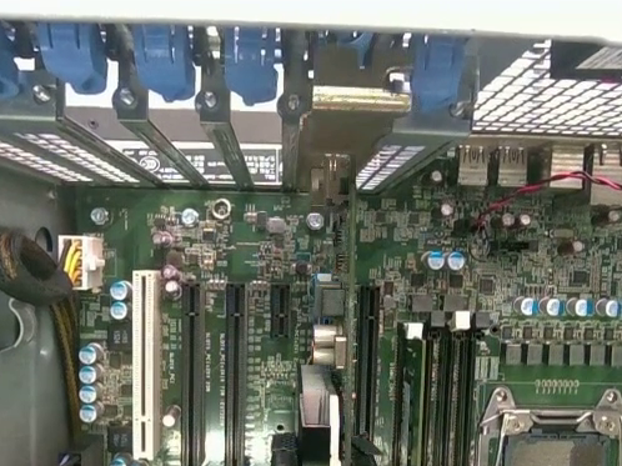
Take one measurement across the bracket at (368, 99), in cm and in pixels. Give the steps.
Actual span: about 2.3 cm
Opposite edges: (312, 97), (410, 101)
Span in the image = sqrt((410 - 312)^2 + (101 - 97)^2) = 98 px
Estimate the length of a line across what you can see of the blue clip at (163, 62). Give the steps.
Actual span: about 1.2 cm
Opposite edges: (136, 65), (191, 59)
Span in the image = sqrt((191 - 136)^2 + (65 - 59)^2) = 55 px
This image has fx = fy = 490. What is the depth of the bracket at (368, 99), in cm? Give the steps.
Depth = focal length * actual span / span in the image = 490 * 2.3 / 98 = 11.5 cm
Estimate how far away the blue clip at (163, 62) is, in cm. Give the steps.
Depth = focal length * actual span / span in the image = 490 * 1.2 / 55 = 10.7 cm
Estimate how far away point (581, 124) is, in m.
0.180
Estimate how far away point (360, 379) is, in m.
0.234
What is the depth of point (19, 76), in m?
0.116
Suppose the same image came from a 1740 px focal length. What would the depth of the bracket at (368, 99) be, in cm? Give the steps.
Depth = focal length * actual span / span in the image = 1740 * 2.3 / 98 = 40.8 cm
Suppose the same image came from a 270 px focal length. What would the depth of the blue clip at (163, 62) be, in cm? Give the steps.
Depth = focal length * actual span / span in the image = 270 * 1.2 / 55 = 5.9 cm
